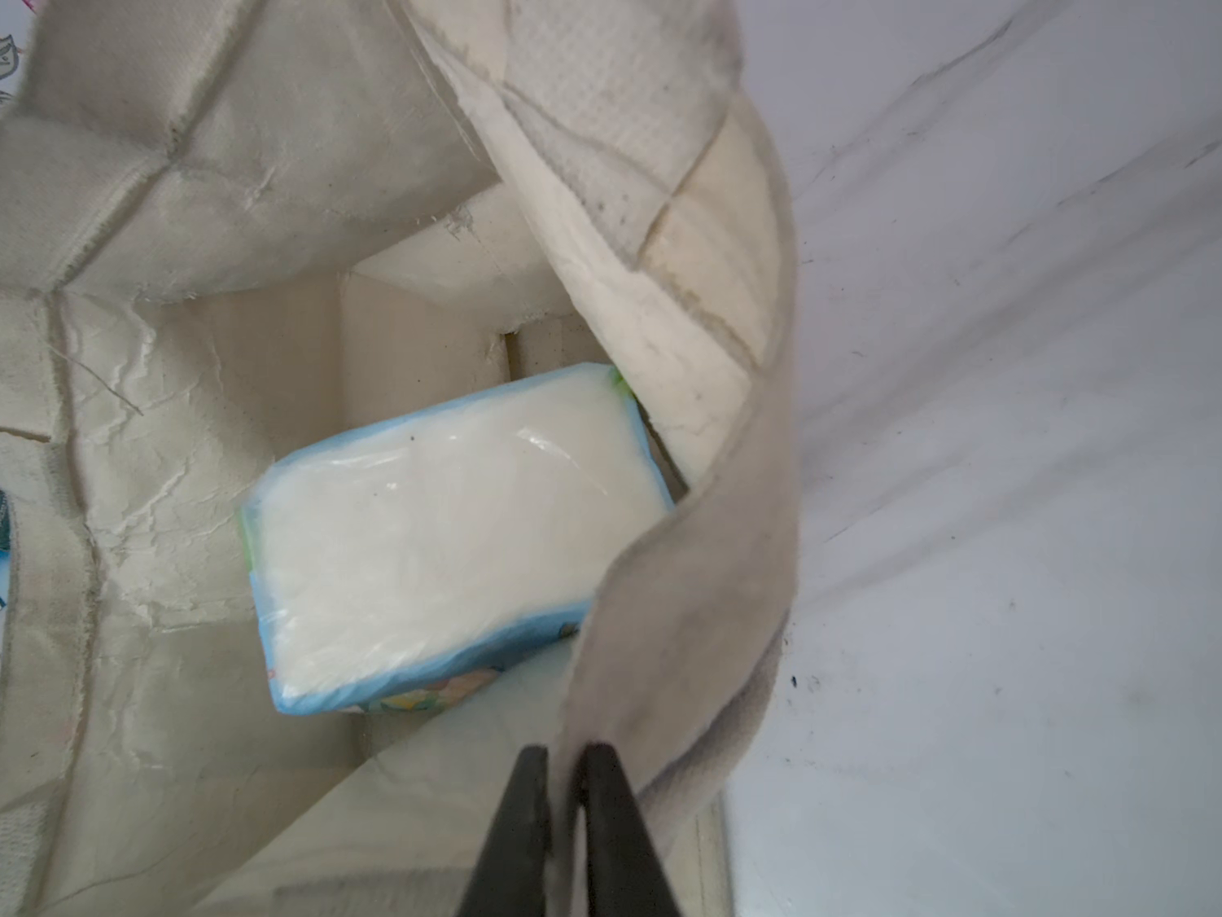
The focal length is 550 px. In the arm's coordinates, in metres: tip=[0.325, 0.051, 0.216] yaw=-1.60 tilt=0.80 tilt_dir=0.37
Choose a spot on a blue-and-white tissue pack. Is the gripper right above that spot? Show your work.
Blue-and-white tissue pack: pixel (437, 534)
Spot straight below the gripper: (567, 780)
Offset right in the image: about -0.055 m
Offset up in the image: about 0.047 m
Image right, in the arm's axes = (cos(yaw), sin(yaw)) = (cos(-1.60), sin(-1.60)) = (-0.029, -1.000)
Image up, in the arm's axes = (-sin(yaw), cos(yaw)) = (1.000, -0.029)
Move = offset right * image right + offset up * image up = -0.055 * (-0.029, -1.000) + 0.047 * (1.000, -0.029) = (0.049, 0.054) m
Target = tip + move = (0.325, 0.051) + (0.049, 0.054) = (0.374, 0.105) m
Length of the move = sqrt(0.049^2 + 0.054^2) = 0.073 m
Lined up (within 0.02 m)? 0.073 >= 0.02, so no
